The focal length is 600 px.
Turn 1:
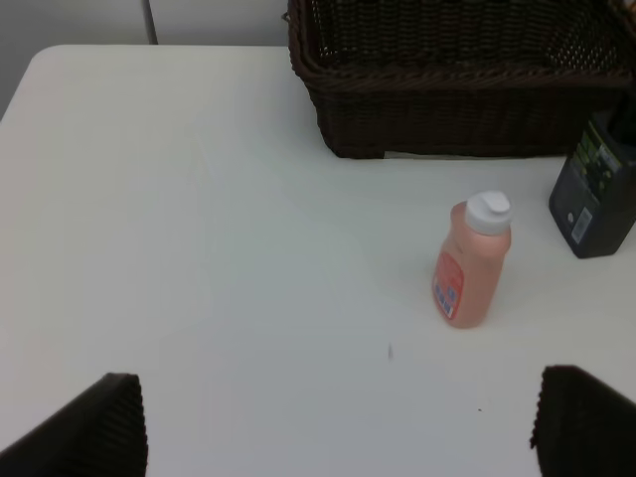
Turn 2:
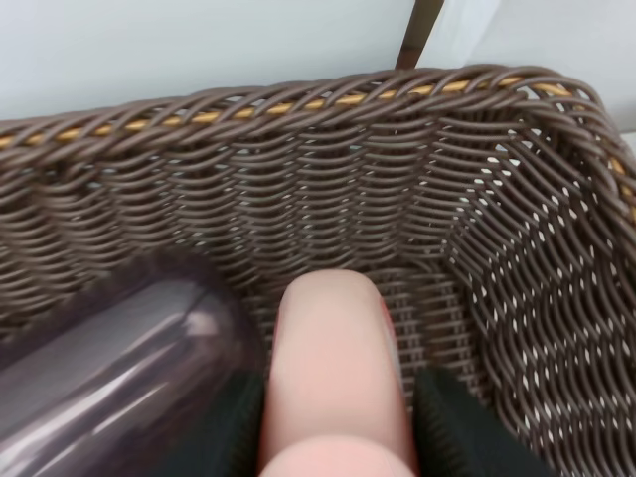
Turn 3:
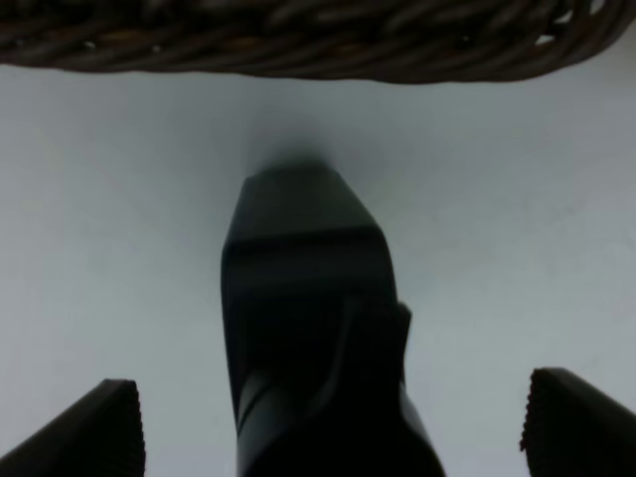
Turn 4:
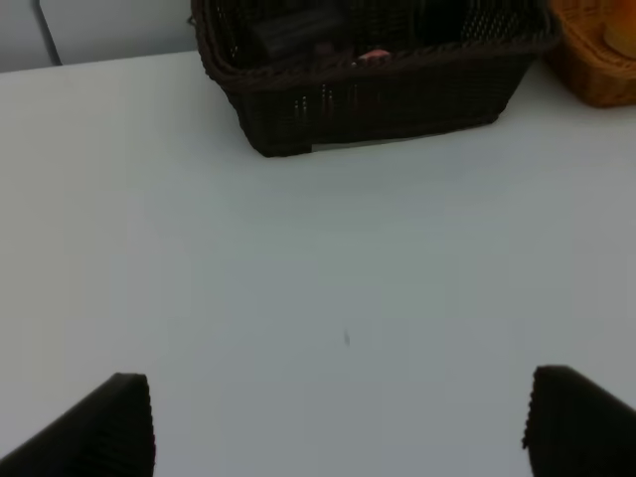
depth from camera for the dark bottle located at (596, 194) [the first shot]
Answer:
17.6 in
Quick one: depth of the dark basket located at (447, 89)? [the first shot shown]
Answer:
18.6 in
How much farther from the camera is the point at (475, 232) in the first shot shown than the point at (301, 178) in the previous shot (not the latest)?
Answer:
6.9 in
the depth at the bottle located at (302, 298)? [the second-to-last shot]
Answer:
4.7 in
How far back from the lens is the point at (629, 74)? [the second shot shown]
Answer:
9.5 in
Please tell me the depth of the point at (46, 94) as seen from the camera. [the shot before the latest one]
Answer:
8.2 in
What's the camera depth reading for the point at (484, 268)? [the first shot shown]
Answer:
15.3 in
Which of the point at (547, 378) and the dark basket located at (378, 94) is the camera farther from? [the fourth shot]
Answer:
the dark basket located at (378, 94)
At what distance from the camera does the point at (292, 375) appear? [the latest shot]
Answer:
16.3 in
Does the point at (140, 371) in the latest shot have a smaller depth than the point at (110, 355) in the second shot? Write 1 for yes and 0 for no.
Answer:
0
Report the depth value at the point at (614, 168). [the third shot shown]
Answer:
9.1 in
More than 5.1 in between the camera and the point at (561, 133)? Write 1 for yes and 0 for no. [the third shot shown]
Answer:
1
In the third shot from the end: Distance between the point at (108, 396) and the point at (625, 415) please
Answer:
6.5 in
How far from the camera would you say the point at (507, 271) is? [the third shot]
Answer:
9.4 in
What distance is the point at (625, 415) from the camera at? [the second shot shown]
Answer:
7.7 in
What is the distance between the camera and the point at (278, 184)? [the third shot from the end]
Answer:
8.4 in
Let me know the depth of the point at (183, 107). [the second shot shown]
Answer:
7.4 in
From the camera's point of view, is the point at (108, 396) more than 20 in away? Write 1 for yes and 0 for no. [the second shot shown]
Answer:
0
